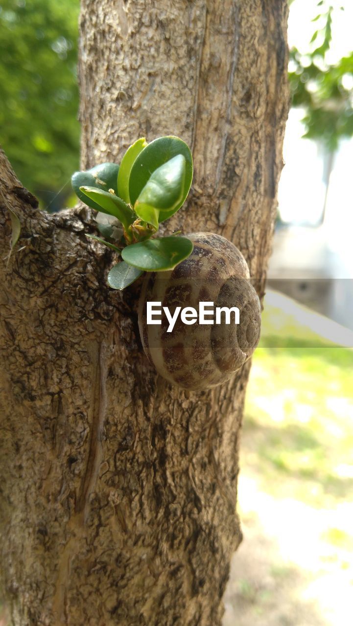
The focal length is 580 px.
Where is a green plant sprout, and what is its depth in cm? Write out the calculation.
Pixel: (139, 206)
Opposite edges: (127, 286), (144, 138)
Size in pixels = √((144 - 127)² + (286 - 138)²) = 149 px
Real size ≈ 3.0 cm
Distance = focal length · real size / size in pixels = 580 · 3.0 / 149 = 11.7 cm
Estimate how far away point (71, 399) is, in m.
0.14
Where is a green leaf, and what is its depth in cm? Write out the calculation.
Pixel: (155, 162)
Opposite edges: (133, 205), (175, 137)
Size in pixels = √((175 - 133)² + (205 - 137)²) = 80 px
Real size ≈ 1.6 cm
Distance = focal length · real size / size in pixels = 580 · 1.6 / 80 = 11.6 cm
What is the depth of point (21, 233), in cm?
12.6
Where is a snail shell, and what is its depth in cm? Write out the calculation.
Pixel: (198, 340)
Opposite edges: (187, 389), (218, 234)
Size in pixels = √((218 - 187)² + (389 - 234)²) = 158 px
Real size ≈ 3.4 cm
Distance = focal length · real size / size in pixels = 580 · 3.4 / 158 = 12.5 cm
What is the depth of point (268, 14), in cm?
15.8
